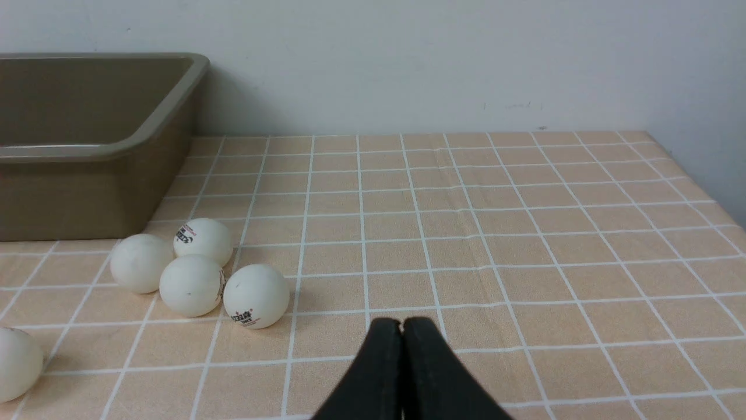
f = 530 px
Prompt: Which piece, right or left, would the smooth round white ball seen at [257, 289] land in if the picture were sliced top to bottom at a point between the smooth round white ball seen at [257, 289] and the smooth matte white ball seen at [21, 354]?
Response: Right

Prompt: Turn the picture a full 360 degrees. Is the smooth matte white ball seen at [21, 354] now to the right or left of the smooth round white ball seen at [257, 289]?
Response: Left

